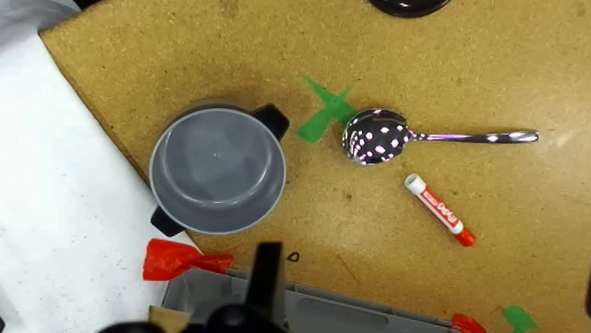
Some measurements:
Of the two, pixel (368, 304) and pixel (75, 213), which one is farther back?
pixel (368, 304)
Of the two, pixel (45, 95) and pixel (522, 221), which one is farther back?
pixel (522, 221)
How far is pixel (584, 158) from me, looking through this camera in centimetres?
around 65.6cm
What is the depth value of pixel (484, 54) in centimetres?
around 59.5cm
Compute the depth of pixel (97, 263) in camera coordinates. (Unit: centimetres)
around 59.2cm
Pixel (75, 213) to pixel (584, 158), how far in centimetres?
around 57.1cm
How much is the distance from pixel (368, 304) to pixel (522, 221) in centimetres?
around 21.5cm
